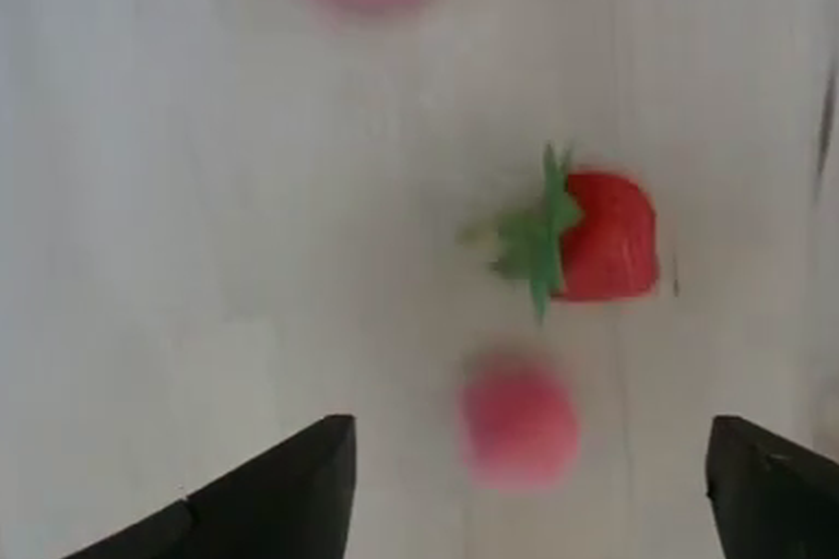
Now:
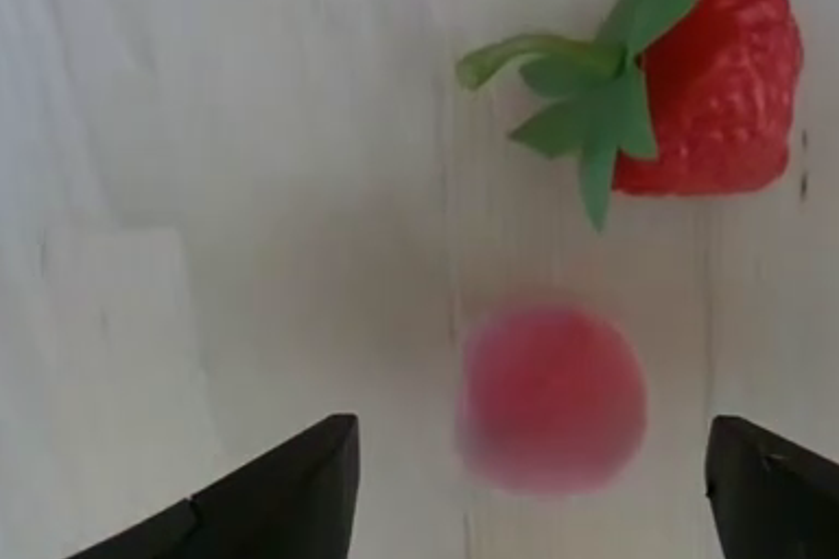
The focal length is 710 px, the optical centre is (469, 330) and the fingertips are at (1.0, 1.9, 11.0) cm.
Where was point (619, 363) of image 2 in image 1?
[561, 401]
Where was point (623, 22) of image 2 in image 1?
[550, 208]
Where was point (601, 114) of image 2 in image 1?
[541, 257]
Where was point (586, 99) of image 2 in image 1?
[532, 248]
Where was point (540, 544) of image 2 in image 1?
[516, 522]
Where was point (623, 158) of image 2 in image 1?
[552, 285]
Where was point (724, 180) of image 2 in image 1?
[614, 295]
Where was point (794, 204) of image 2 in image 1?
[670, 299]
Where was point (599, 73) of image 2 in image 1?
[539, 234]
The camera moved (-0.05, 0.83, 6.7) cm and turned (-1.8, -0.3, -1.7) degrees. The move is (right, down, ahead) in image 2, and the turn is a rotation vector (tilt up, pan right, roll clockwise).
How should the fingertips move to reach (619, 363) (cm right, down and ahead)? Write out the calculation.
Same point in image 1: (561, 401)
Lens distortion: small
Corrected for the turn = (561, 401) rotated by (1.8, 0.3, 1.7) degrees = (563, 381)
Parallax in x = 563 - 619 = -56 px
Pixels from centre = 563 - 469 = 94 px
Depth = (focal length * move right - pixels from centre * move ahead) / parallax = (710 * (-0.05) - 94 * 6.7) / (-56) = (-35.5 - 629.8) / (-56) = -665.3 / (-56) = 11.9 cm
Right of the camera = (x - centre x) * depth / focal length = (619 - 469) * 11.9 / 710 = 2.5 cm
Down from the camera = (y - centre y) * depth / focal length = (363 - 330) * 11.9 / 710 = 0.6 cm
From the fingertips = (right, down, depth) - fingertips = (2.5, 0.6, 11.9) - (1.0, 1.9, 11.0) = (1.5, -1.3, 0.9) cm
Between the fingers? maybe
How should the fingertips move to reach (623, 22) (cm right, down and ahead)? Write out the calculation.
Same point in image 1: (550, 208)
Lens distortion: small
Corrected for the turn = (550, 208) rotated by (1.8, 0.3, 1.7) degrees = (558, 187)
Parallax in y = 187 - 22 = 165 px
Pixels from centre = 187 - 330 = -143 px
Depth = (focal length * move down - pixels from centre * move ahead) / parallax = (710 * 0.83 - (-143) * 6.7) / 165 = (589.3 - (-958.1)) / 165 = 1547.4 / 165 = 9.4 cm
Right of the camera = (x - centre x) * depth / focal length = (623 - 469) * 9.4 / 710 = 2.0 cm
Down from the camera = (y - centre y) * depth / focal length = (22 - 330) * 9.4 / 710 = -4.1 cm
From the fingertips = (right, down, depth) - fingertips = (2.0, -4.1, 9.4) - (1.0, 1.9, 11.0) = (1.0, -6.0, -1.6) cm
Between the fingers? no
